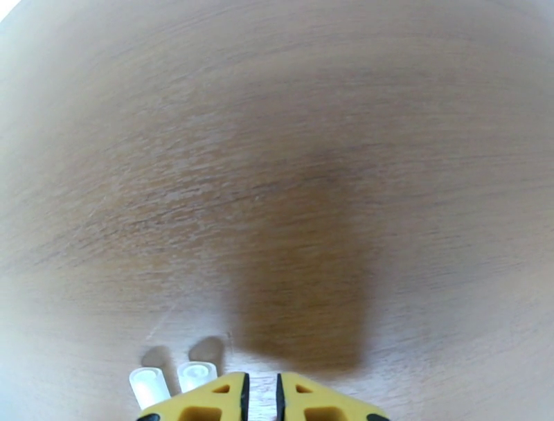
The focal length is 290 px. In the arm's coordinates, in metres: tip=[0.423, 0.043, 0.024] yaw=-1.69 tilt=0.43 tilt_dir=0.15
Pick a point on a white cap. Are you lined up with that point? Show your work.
White cap: at (147, 380)
Spot straight below the gripper: (280, 359)
Error right in the image: about -0.054 m
Error up in the image: about -0.012 m
Image right, in the arm's axes = (cos(yaw), sin(yaw)) = (cos(-1.69), sin(-1.69)) = (-0.119, -0.993)
Image up, in the arm's axes = (-sin(yaw), cos(yaw)) = (0.993, -0.119)
Move = error right * image right + error up * image up = -0.054 * (-0.119, -0.993) + (-0.012) * (0.993, -0.119) = (-0.005, 0.055) m
New position = tip + move = (0.423, 0.043) + (-0.005, 0.055) = (0.418, 0.098) m
Distance to move = sqrt((-0.005)^2 + 0.055^2) = 0.055 m
Lined up (within 0.02 m)? 0.055 >= 0.02, so no
